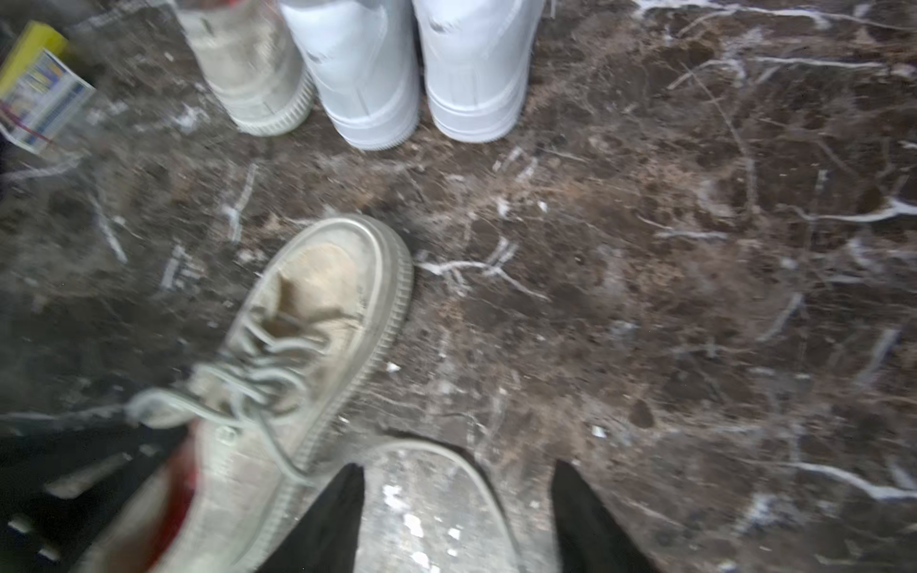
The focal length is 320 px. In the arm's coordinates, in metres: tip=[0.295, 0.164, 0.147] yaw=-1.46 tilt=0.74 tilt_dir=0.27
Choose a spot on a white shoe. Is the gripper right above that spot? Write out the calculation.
White shoe: at (256, 74)
Where the gripper would land: (483, 426)
Error right in the picture ≈ -0.173 m
Error up in the picture ≈ 0.249 m
Picture right, in the arm's axes = (cos(yaw), sin(yaw)) = (cos(-1.46), sin(-1.46)) = (0.111, -0.994)
Picture up, in the arm's axes = (-sin(yaw), cos(yaw)) = (0.994, 0.111)
Move = error right × picture right + error up × picture up = -0.173 × (0.111, -0.994) + 0.249 × (0.994, 0.111) = (0.228, 0.200) m
Target = tip + move = (0.295, 0.164) + (0.228, 0.200) = (0.523, 0.364) m
Length of the move = √(0.228² + 0.200²) = 0.303 m
Lined up (within 0.02 m)? 0.303 ≥ 0.02, so no
